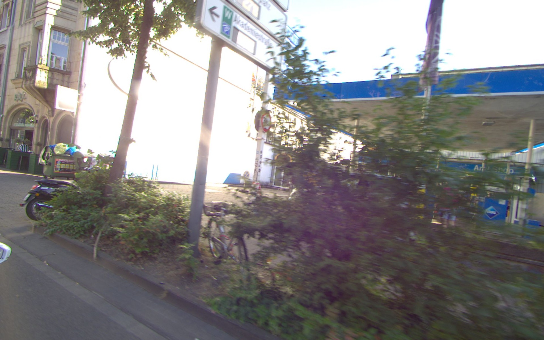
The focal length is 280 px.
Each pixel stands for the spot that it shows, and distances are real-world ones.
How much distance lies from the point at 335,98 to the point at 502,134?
1287 centimetres

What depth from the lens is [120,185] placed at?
487 cm

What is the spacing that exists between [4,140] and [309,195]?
77.9 ft

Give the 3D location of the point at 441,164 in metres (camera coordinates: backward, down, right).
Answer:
(-2.78, -0.13, 1.67)

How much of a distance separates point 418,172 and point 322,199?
0.92 meters

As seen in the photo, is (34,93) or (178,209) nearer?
(178,209)

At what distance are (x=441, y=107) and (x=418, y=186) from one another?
2.89 ft

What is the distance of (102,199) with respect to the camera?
5068mm

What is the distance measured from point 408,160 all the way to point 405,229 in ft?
1.75

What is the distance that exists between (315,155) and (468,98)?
1362 mm

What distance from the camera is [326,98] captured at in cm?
260

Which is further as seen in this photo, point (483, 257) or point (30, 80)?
point (30, 80)

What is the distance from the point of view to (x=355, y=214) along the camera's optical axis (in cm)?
317

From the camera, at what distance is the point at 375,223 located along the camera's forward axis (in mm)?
2566

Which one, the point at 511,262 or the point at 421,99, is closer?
the point at 421,99

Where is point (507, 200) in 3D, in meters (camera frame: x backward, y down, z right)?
(-1.89, 0.15, 1.58)

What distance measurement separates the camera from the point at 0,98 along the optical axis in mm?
18439

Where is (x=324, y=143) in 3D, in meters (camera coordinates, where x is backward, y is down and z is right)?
(-3.09, -0.36, 0.57)

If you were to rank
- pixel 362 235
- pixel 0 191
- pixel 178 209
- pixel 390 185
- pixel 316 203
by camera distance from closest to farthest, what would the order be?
1. pixel 316 203
2. pixel 390 185
3. pixel 178 209
4. pixel 362 235
5. pixel 0 191

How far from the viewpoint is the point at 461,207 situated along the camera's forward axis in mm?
2103

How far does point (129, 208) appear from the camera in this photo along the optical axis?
538cm

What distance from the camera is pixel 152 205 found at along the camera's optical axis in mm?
4261

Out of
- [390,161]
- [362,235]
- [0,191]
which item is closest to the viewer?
[390,161]
